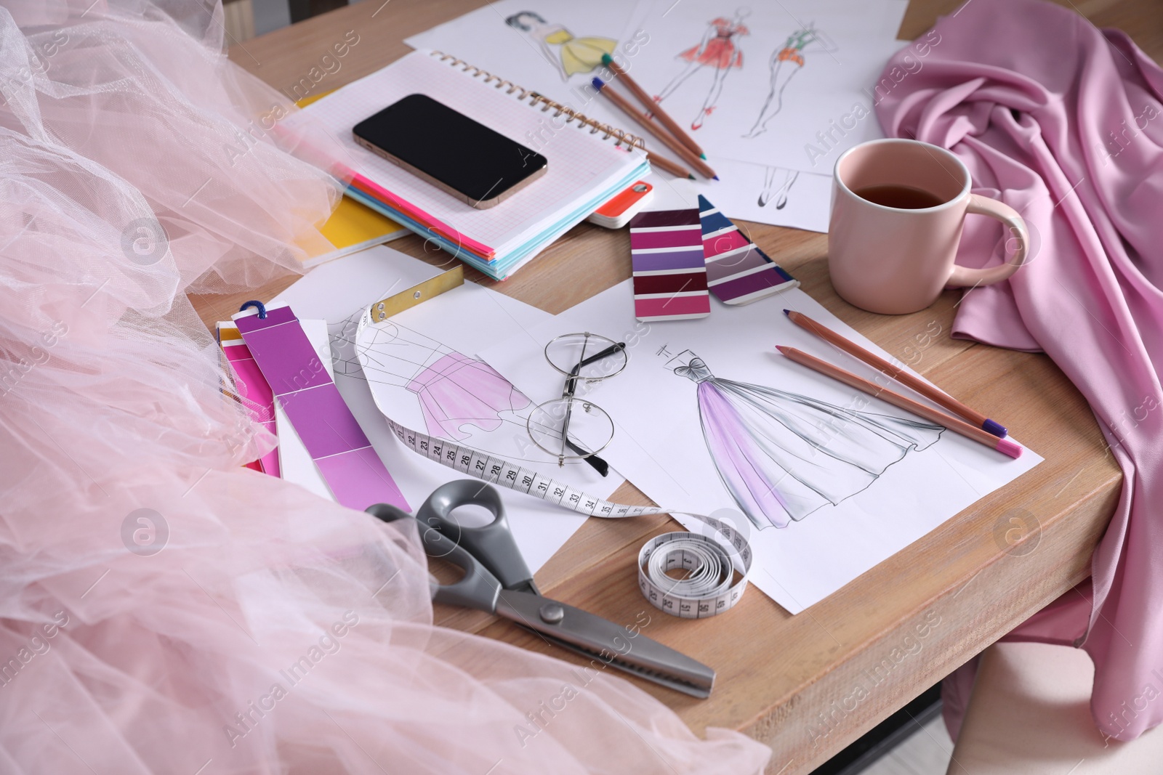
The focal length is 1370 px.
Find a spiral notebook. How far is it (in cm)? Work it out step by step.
Pixel: (506, 114)
Edge pixels: (290, 118), (625, 187)
Size in pixels = sqrt((625 - 290)**2 + (187 - 118)**2) = 342 px
Physical size ~ 21.5 cm
Depth = focal length * physical size / size in pixels = 1370 * 21.5 / 342 = 86.1 cm
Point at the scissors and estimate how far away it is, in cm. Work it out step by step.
Pixel: (521, 595)
Edge pixels: (377, 505), (707, 695)
Size in pixels = sqrt((707 - 377)**2 + (695 - 505)**2) = 381 px
Physical size ~ 18.2 cm
Depth = focal length * physical size / size in pixels = 1370 * 18.2 / 381 = 65.4 cm
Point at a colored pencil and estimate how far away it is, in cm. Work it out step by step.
Pixel: (901, 401)
Edge pixels: (776, 345), (1020, 455)
Size in pixels = sqrt((1020 - 776)**2 + (455 - 345)**2) = 268 px
Physical size ~ 14.4 cm
Depth = focal length * physical size / size in pixels = 1370 * 14.4 / 268 = 73.6 cm
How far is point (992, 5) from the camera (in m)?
0.960
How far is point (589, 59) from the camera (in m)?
0.997
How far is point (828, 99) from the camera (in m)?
0.955
